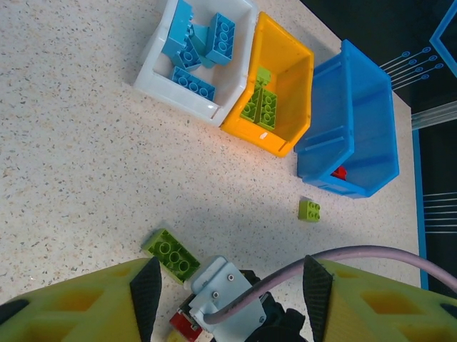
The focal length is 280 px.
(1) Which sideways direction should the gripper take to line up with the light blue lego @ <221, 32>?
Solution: left
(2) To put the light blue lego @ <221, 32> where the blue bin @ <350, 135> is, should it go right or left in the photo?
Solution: right
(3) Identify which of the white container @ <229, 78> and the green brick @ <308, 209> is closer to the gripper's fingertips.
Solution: the white container
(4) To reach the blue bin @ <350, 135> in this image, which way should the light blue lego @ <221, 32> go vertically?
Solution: down
